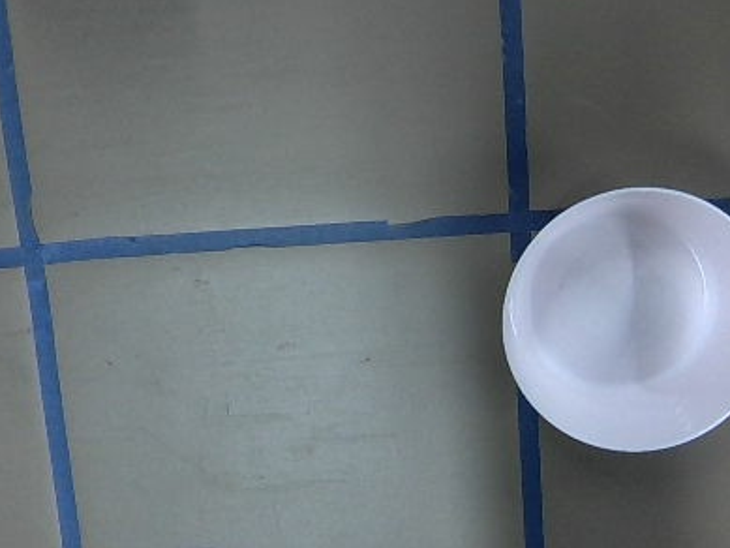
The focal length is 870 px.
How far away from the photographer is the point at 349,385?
439 millimetres

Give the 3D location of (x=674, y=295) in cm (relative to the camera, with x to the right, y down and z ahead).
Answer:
(14.9, 1.0, 41.3)

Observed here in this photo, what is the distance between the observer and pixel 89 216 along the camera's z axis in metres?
0.432

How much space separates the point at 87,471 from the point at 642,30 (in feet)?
1.152

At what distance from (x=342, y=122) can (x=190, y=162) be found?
0.249 ft

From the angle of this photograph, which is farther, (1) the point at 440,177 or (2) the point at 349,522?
(2) the point at 349,522

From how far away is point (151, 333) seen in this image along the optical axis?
44.1 centimetres

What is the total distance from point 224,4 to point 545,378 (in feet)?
0.761

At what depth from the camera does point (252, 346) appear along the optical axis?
43.8 cm

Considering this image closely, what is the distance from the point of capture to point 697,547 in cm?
44.2

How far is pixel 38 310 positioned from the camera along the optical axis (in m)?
0.443

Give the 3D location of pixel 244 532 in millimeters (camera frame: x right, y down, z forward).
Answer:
(-62, 133, 457)

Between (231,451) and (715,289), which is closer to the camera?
(715,289)

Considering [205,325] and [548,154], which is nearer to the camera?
[548,154]

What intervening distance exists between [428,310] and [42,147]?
203mm

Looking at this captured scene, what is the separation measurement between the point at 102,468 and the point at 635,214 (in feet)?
0.967

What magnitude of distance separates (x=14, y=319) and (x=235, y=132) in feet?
0.482

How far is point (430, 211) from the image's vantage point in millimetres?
419

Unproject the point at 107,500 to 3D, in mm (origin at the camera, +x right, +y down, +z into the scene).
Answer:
(-132, 117, 460)

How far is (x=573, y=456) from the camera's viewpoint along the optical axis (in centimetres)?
43.8

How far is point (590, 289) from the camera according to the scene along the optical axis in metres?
0.416
